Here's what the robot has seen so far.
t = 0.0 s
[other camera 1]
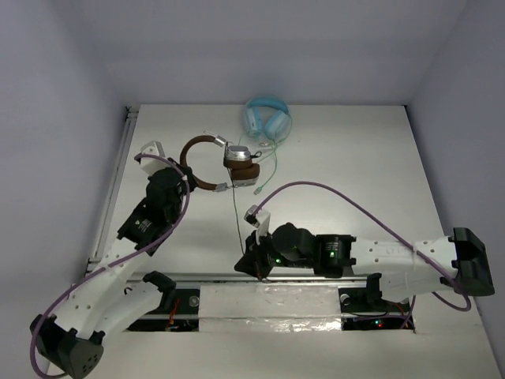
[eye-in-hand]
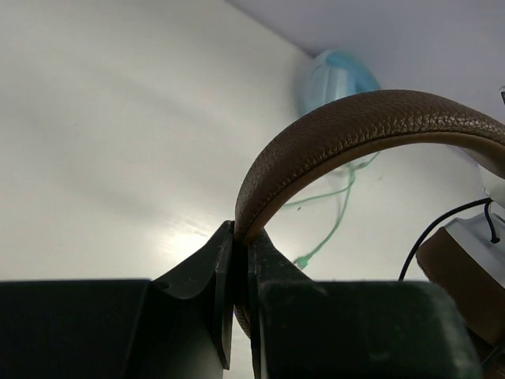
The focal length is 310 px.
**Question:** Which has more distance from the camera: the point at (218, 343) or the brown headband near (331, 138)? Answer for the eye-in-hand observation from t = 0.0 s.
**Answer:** The brown headband near (331, 138).

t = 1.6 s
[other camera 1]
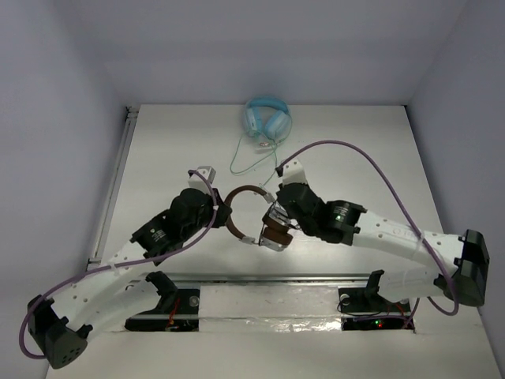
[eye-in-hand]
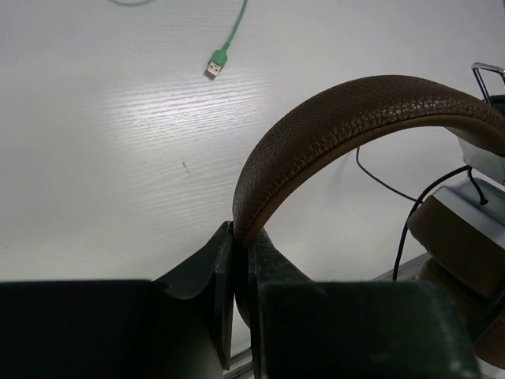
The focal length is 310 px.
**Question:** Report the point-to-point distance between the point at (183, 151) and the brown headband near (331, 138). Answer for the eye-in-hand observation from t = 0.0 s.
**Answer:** 13.3 in.

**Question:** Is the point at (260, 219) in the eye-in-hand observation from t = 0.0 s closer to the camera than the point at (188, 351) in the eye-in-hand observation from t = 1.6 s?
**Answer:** No.

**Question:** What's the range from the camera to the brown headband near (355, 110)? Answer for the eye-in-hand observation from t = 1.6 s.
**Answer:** 4.0 in.

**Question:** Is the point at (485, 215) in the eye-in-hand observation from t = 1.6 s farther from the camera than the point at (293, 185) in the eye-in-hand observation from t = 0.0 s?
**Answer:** Yes.

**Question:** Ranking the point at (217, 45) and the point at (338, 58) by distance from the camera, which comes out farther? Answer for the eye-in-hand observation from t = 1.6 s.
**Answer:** The point at (338, 58).

